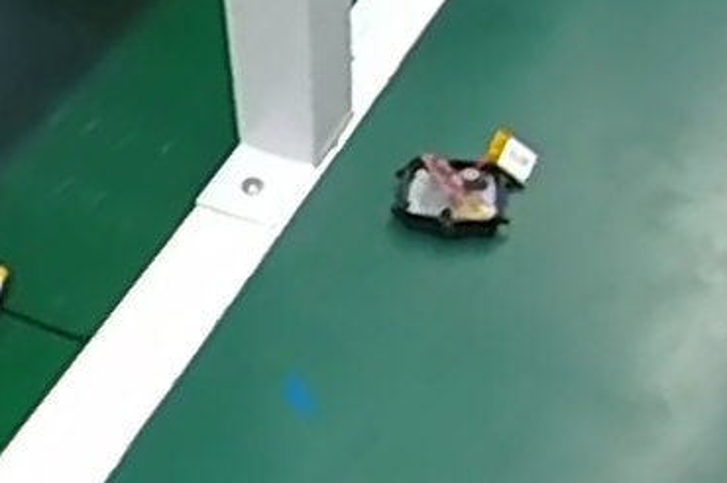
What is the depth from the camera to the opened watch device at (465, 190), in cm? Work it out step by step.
Edge pixels: (392, 206), (537, 161)
Physical span across the line of sight ≈ 6.5 cm
Span in the image = √((537 - 392)² + (206 - 161)²) = 152 px
Focal length ≈ 1300 px
Depth = focal length × physical span / span in the image = 1300 × 6.5 / 152 = 55.6 cm
